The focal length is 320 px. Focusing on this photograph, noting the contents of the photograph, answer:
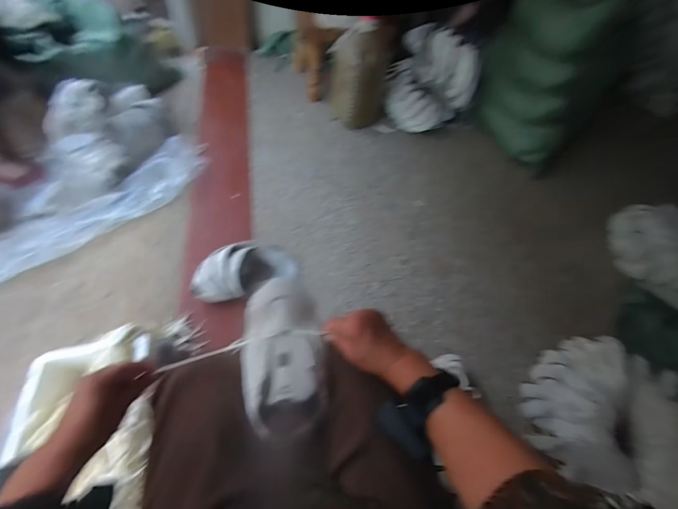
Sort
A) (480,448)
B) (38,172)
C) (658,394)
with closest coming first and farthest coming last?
(480,448) < (658,394) < (38,172)

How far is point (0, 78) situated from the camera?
3.479ft

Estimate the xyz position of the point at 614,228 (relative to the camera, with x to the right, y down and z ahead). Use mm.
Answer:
(1039, -98, 1211)

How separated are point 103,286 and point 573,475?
4.325 ft

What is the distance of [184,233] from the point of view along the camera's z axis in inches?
39.32

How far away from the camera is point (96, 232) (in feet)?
3.482

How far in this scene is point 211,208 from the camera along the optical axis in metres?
1.084

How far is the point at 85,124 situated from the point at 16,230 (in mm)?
456

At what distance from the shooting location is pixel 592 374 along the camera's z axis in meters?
0.787

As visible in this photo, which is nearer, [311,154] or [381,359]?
[381,359]

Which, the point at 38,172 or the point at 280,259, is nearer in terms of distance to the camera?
the point at 280,259

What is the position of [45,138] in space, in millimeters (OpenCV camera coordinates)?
(-1098, -435, 1199)

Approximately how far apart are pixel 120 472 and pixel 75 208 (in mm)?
876

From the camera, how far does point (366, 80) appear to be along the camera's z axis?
4.351 ft

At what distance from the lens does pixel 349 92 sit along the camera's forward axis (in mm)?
1357

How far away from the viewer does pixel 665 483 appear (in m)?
0.689

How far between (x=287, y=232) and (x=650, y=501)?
1.101m

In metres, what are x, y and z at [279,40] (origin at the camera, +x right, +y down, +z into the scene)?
(-0.314, -1.127, 1.692)

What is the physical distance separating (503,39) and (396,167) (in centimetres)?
73.8

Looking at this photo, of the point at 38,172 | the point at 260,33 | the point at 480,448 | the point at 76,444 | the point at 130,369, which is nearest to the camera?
the point at 480,448

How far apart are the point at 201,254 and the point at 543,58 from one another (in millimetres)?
1510

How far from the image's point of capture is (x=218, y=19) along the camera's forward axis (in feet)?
5.342

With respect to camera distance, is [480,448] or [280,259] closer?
[480,448]
